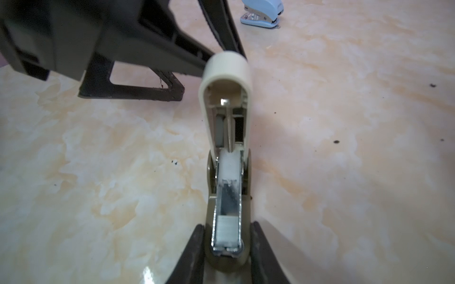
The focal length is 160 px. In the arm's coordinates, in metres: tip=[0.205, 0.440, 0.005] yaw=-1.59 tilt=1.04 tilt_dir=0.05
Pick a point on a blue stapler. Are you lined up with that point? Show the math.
Blue stapler: pixel (263, 10)
Spot straight below the gripper: (224, 233)
Offset right in the image ≈ 0.053 m
Offset up in the image ≈ 0.249 m
Image right, in the arm's axes = (cos(yaw), sin(yaw)) = (cos(-1.59), sin(-1.59)) = (-0.019, -1.000)
Image up, in the arm's axes = (-sin(yaw), cos(yaw)) = (1.000, -0.019)
Move = offset right × image right + offset up × image up = 0.053 × (-0.019, -1.000) + 0.249 × (1.000, -0.019) = (0.248, -0.058) m
Goal = tip + move = (0.205, 0.440) + (0.248, -0.058) = (0.453, 0.382) m
Length of the move = √(0.248² + (-0.058)²) = 0.255 m
Lined up (within 0.02 m)? 0.255 ≥ 0.02, so no
